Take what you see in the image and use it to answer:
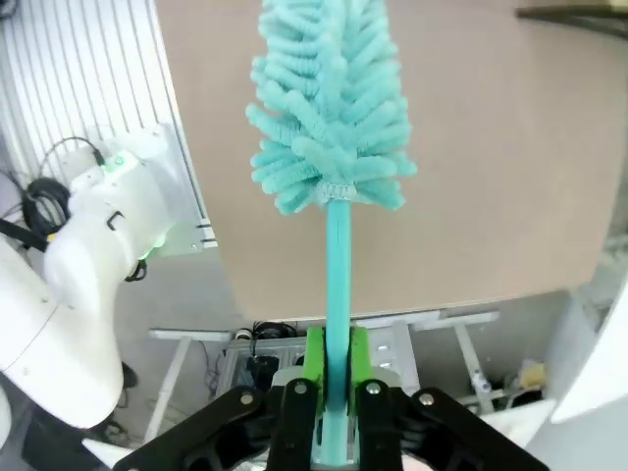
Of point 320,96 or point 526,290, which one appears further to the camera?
point 526,290

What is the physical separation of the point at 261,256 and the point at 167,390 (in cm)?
147.9

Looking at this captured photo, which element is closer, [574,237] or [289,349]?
[574,237]

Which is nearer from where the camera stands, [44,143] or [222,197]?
[222,197]

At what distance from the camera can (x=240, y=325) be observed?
1788 mm

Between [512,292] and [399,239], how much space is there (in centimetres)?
21.9

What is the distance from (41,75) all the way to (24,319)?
47.2cm

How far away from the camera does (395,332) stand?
1.58 m

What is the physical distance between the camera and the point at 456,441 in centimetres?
7.8

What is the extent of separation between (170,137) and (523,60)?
0.51 m

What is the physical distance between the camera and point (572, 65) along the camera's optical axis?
0.31m

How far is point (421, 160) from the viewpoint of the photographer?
0.39m

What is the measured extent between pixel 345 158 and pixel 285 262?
0.35 m

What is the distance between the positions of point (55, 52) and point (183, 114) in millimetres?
353

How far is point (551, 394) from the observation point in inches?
72.41

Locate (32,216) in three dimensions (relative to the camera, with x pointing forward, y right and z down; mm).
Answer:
(579, -589, -56)

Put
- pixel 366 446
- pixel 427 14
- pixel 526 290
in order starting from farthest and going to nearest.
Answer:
1. pixel 526 290
2. pixel 427 14
3. pixel 366 446

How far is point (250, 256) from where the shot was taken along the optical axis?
1.529 ft

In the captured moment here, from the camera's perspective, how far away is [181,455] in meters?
0.07

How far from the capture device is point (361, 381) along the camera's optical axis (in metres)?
0.11

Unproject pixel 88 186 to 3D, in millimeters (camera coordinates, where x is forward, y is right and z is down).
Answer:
(516, -383, -96)

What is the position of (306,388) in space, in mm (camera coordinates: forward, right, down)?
(101, -2, 44)

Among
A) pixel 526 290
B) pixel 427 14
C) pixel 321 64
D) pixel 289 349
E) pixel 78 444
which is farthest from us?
pixel 78 444
